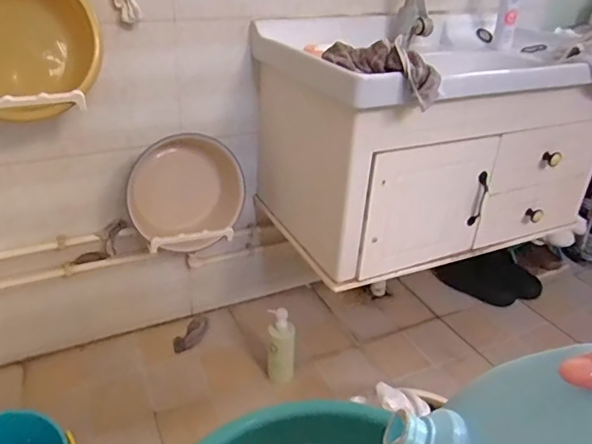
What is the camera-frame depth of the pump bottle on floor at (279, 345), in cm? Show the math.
Opposite edges: (282, 307), (280, 384)
True size parallel to the image plane ≈ 20.1 cm
Size in pixels = √((282 - 280)² + (384 - 307)²) = 77 px
Focal length ≈ 480 px
Distance = focal length × true size / size in pixels = 480 × 20.1 / 77 = 125.3 cm
